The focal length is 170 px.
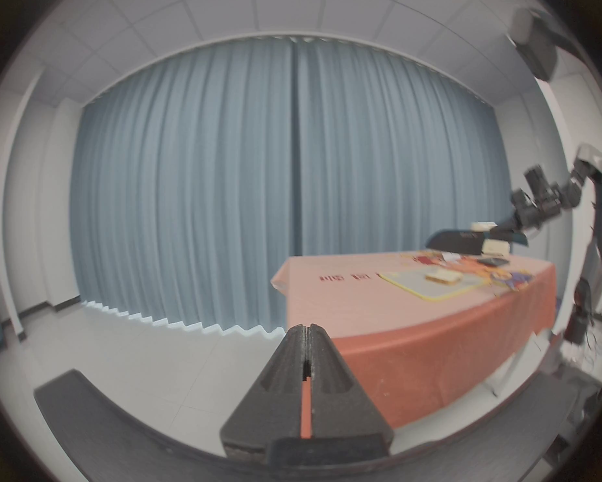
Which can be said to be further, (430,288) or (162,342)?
(162,342)

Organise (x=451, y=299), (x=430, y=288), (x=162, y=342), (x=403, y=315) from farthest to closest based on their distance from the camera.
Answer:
(x=162, y=342) > (x=430, y=288) > (x=451, y=299) > (x=403, y=315)

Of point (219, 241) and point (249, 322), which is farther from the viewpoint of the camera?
point (249, 322)

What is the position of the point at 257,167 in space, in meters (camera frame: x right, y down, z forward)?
(-0.315, -0.538, 1.160)

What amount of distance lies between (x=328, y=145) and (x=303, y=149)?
202 millimetres

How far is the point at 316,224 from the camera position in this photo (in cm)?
125.4

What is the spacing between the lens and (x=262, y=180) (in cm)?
116.1

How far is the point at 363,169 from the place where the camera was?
1.25 metres

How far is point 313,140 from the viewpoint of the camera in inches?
46.26

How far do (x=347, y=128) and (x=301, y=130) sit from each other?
38.9 centimetres

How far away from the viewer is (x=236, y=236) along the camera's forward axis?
1217 millimetres

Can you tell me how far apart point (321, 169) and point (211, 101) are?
1126mm

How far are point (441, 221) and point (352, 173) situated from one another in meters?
1.00

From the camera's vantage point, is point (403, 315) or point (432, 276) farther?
point (432, 276)

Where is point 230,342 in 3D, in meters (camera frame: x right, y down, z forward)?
(-0.575, 0.825, 1.189)

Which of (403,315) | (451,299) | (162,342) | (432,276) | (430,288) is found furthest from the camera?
(162,342)

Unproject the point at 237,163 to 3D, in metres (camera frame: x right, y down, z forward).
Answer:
(-0.473, -0.572, 1.145)

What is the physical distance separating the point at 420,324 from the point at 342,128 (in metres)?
1.44

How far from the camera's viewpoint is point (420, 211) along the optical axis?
1308 mm

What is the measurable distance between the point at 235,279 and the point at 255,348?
1.866ft

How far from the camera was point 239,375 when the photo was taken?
86.3 centimetres

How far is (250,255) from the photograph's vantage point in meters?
1.26

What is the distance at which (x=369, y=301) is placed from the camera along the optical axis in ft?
0.99
